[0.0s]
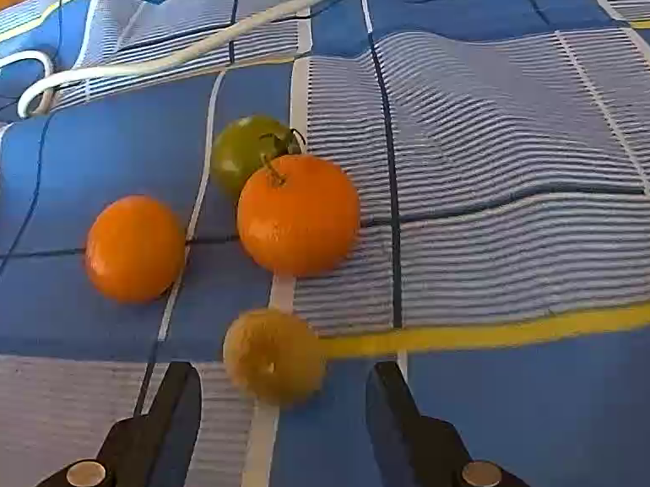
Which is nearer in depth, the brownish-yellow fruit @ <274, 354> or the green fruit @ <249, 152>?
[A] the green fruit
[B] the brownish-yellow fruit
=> [B]
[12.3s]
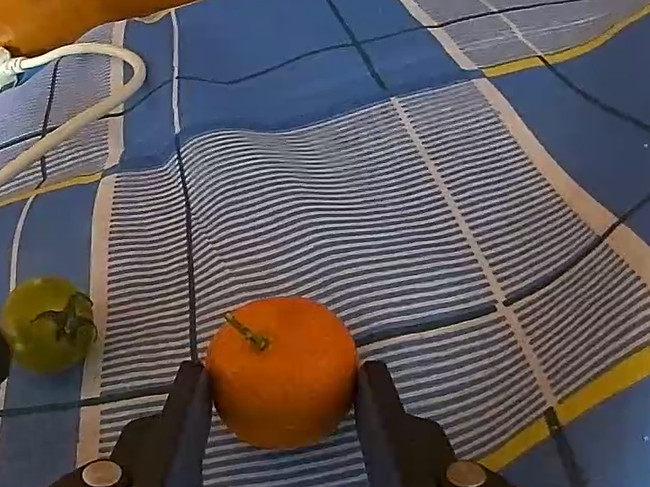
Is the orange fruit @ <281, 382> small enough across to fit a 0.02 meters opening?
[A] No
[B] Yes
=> [A]
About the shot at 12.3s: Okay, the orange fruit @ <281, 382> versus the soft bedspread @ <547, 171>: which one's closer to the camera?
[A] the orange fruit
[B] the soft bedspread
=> [A]
